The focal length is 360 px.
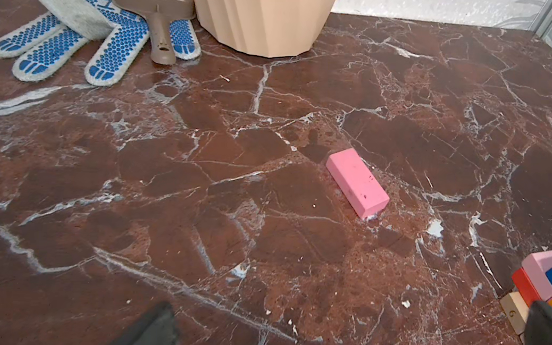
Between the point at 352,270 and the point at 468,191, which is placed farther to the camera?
the point at 468,191

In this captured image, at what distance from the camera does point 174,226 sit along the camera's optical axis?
0.285 metres

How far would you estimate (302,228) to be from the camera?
0.298 m

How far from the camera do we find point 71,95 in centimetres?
34.6

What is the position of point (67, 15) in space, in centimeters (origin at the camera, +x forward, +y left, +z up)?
(37.4, 19.5, 14.3)

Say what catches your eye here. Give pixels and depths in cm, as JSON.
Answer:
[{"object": "brown scoop", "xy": [156, 7], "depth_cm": 42.3}]

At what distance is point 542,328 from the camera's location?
0.081m

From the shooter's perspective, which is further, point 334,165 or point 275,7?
point 275,7

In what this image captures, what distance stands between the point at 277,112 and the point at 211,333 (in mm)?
201

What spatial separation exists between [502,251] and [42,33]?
1.563 feet

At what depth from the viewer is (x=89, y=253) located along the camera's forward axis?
0.267m

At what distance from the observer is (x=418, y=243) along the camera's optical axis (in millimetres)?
304

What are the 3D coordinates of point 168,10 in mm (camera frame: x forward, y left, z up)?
(429, 122, 177)

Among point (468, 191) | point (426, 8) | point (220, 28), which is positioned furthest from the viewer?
point (426, 8)

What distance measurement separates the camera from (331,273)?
0.277 m

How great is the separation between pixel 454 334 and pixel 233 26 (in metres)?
0.345

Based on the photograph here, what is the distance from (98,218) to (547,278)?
1.066 ft

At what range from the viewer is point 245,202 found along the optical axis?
305 mm
